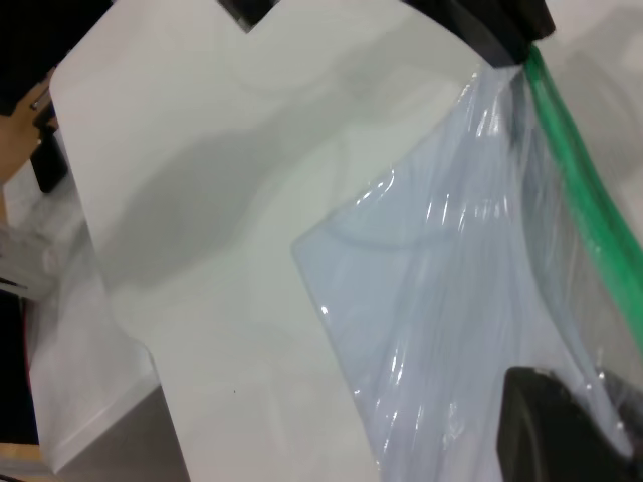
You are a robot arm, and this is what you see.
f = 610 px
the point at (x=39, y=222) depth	130 centimeters
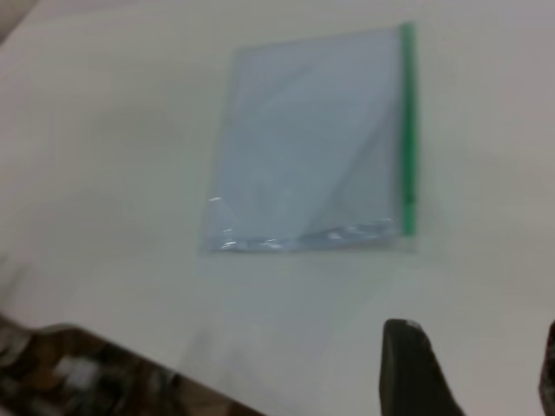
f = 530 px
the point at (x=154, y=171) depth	64 centimeters
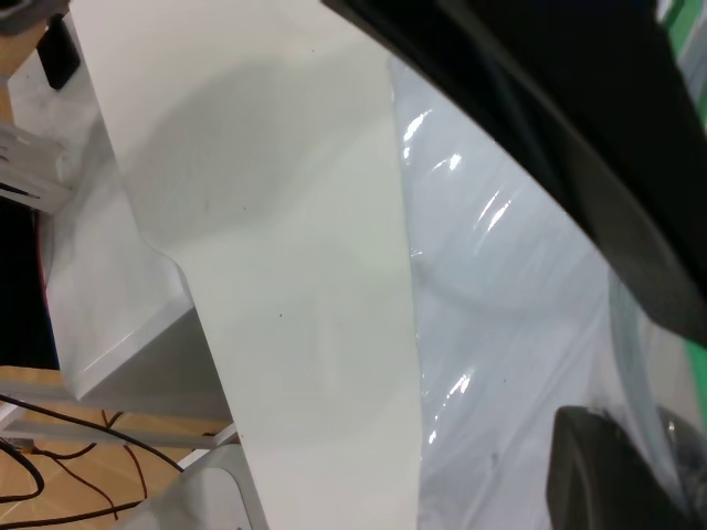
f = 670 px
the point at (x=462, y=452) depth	31 centimeters
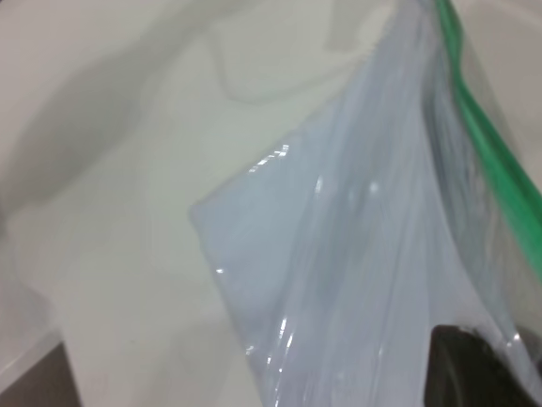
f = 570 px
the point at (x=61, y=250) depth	48 centimeters
